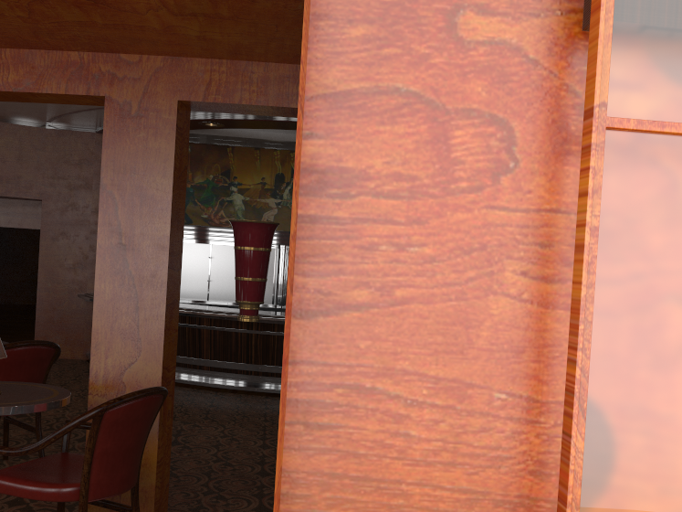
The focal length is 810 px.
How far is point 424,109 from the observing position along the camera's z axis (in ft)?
4.29

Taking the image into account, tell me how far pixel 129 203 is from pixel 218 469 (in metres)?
2.08

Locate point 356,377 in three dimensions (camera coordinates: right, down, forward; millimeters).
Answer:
(25, 195, 1300)

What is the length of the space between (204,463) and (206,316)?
5505 mm

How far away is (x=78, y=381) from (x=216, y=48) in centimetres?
801

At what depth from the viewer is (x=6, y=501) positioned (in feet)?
13.9

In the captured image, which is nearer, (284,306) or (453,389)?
(453,389)

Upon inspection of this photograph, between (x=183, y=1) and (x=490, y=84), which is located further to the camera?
(x=183, y=1)

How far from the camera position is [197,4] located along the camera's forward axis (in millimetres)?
2975

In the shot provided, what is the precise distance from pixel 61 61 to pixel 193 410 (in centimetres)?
589

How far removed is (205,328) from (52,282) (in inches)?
135

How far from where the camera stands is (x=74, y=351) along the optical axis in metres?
12.7

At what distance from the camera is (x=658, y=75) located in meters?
1.22

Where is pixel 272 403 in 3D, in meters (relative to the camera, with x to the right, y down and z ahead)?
(-0.83, 1.80, 9.83)

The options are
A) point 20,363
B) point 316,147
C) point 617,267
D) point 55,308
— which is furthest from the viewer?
point 55,308

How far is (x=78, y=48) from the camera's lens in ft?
12.3

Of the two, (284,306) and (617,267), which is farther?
(284,306)

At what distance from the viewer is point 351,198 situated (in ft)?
4.27

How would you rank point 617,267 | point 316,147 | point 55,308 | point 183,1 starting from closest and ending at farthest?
point 617,267 → point 316,147 → point 183,1 → point 55,308

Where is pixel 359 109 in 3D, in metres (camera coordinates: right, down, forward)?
(0.03, -0.23, 1.30)

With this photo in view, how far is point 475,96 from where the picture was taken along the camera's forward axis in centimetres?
131

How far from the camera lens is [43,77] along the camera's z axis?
383 cm

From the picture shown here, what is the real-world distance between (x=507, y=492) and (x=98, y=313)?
2.85 m
